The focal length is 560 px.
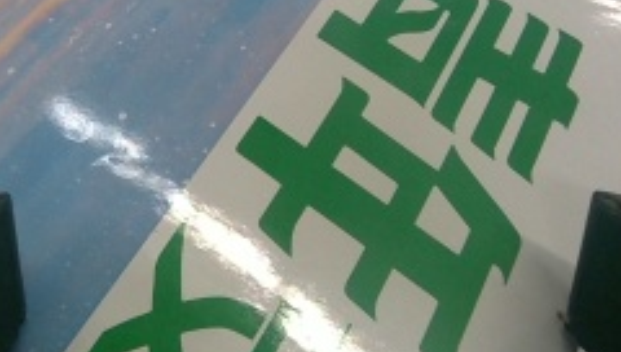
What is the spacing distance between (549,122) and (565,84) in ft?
0.037

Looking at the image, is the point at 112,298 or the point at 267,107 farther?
the point at 267,107

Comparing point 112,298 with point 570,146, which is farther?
point 570,146

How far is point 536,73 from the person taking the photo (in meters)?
0.125

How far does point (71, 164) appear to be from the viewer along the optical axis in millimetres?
107

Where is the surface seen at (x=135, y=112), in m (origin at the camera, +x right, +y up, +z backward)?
(-0.036, 0.013, -0.114)

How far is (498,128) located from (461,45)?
2.2 centimetres

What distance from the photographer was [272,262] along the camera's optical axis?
0.330ft

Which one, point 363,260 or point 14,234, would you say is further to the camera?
point 363,260

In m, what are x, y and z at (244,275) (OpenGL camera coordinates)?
(-0.012, -0.018, -0.099)

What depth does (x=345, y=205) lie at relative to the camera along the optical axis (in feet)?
0.351

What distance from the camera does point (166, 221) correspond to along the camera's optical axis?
0.103 metres

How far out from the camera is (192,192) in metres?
0.106

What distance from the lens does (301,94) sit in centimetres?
11.9

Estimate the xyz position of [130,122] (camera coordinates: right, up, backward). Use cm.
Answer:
(-3.7, 1.1, -11.3)

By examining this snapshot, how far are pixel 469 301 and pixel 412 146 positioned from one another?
0.104 feet

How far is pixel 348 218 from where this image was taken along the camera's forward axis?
106mm

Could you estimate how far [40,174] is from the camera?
0.347 ft

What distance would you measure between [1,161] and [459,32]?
10.2 centimetres

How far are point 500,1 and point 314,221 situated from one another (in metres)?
0.072
